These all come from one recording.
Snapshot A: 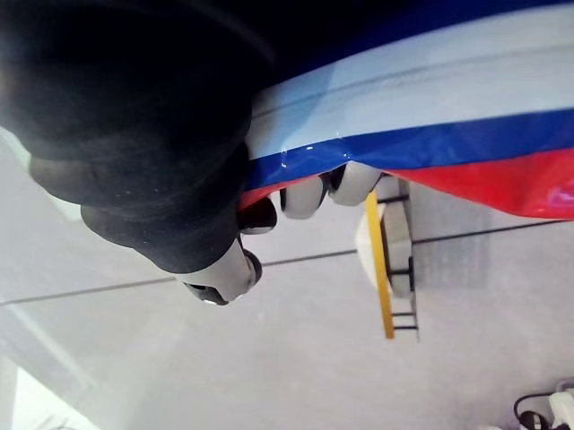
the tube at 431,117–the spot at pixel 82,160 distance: 68 millimeters.
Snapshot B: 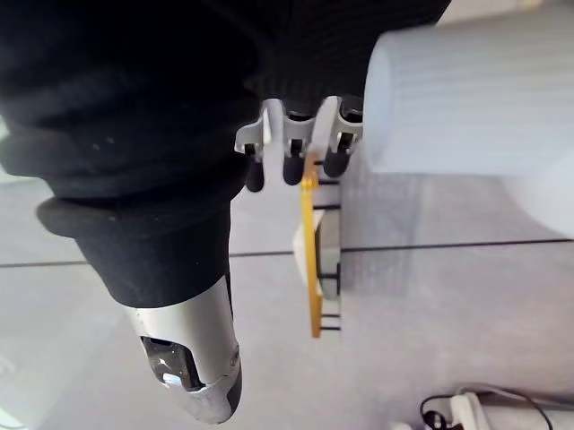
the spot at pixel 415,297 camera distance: 543 millimeters.
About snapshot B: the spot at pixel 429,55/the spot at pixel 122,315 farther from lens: The spot at pixel 122,315.
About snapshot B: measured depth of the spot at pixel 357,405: 743 millimeters.
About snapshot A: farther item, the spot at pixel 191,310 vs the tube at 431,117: The spot at pixel 191,310.
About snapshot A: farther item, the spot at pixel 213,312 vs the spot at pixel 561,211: The spot at pixel 213,312.
